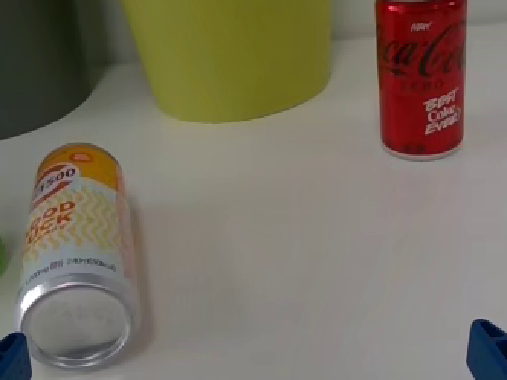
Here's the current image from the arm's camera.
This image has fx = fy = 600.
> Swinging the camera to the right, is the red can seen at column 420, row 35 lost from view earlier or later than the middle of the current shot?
later
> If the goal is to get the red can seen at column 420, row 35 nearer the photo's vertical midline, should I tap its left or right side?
right
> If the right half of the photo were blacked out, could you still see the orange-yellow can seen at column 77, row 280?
yes
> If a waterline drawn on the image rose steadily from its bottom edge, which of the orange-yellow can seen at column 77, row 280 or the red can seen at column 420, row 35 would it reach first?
the orange-yellow can
